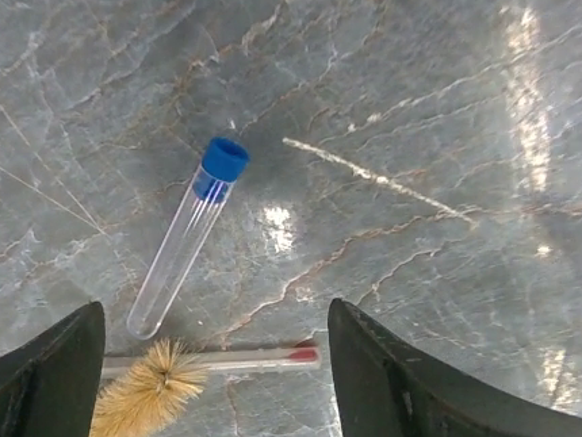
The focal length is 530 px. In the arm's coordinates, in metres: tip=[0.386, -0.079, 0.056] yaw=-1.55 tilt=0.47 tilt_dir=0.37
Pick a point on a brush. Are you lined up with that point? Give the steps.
Brush: at (144, 398)
Spot straight below the gripper: (240, 245)
Error right in the image ~ -0.031 m
Error up in the image ~ -0.053 m
Image right, in the arm's axes = (cos(yaw), sin(yaw)) = (cos(-1.55), sin(-1.55)) = (0.021, -1.000)
Image up, in the arm's axes = (-sin(yaw), cos(yaw)) = (1.000, 0.021)
Move = error right * image right + error up * image up = -0.031 * (0.021, -1.000) + (-0.053) * (1.000, 0.021) = (-0.054, 0.030) m
Target = tip + move = (0.386, -0.079) + (-0.054, 0.030) = (0.332, -0.049) m
Length of the move = sqrt((-0.054)**2 + 0.030**2) = 0.062 m
Lined up (within 0.02 m)? 0.062 >= 0.02, so no
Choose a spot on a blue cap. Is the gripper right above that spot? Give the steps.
Blue cap: at (225, 157)
Spot straight below the gripper: (240, 245)
Error right in the image ~ -0.002 m
Error up in the image ~ 0.035 m
Image right, in the arm's axes = (cos(yaw), sin(yaw)) = (cos(-1.55), sin(-1.55)) = (0.021, -1.000)
Image up, in the arm's axes = (-sin(yaw), cos(yaw)) = (1.000, 0.021)
Move = error right * image right + error up * image up = -0.002 * (0.021, -1.000) + 0.035 * (1.000, 0.021) = (0.035, 0.003) m
Target = tip + move = (0.386, -0.079) + (0.035, 0.003) = (0.421, -0.076) m
Length of the move = sqrt(0.035**2 + 0.003**2) = 0.035 m
Lined up (within 0.02 m)? 0.035 >= 0.02, so no
